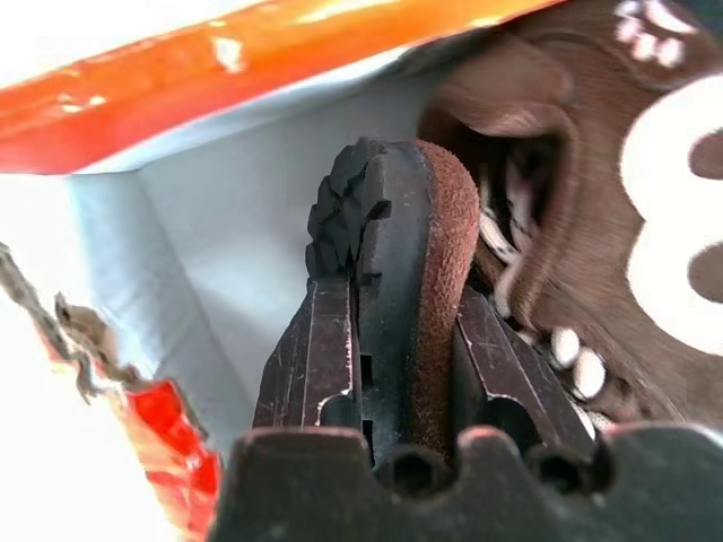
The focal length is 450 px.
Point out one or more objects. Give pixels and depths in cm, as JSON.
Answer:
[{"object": "small dark brown fuzzy shoes", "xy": [395, 271], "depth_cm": 7.7}]

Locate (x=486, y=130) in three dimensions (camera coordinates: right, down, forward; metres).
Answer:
(0.032, -0.034, 0.108)

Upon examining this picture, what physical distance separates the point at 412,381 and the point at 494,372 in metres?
0.015

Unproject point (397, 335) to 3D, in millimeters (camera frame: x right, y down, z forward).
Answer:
(7, 11, 77)

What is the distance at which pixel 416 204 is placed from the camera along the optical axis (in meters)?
0.079

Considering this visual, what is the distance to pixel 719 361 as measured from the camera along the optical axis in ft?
0.312

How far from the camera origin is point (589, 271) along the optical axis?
0.099 metres

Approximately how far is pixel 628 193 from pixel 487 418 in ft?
0.205

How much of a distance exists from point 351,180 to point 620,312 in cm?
6.7

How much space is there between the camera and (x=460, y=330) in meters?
0.079

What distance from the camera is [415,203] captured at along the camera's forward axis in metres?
0.079

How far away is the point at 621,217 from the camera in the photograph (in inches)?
3.80

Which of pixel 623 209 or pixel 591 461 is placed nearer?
pixel 591 461

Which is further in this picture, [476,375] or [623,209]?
[623,209]

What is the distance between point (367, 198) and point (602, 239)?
55 mm

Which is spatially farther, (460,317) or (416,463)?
(460,317)

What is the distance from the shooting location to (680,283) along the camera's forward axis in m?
0.094

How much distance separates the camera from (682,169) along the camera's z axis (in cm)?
9.0
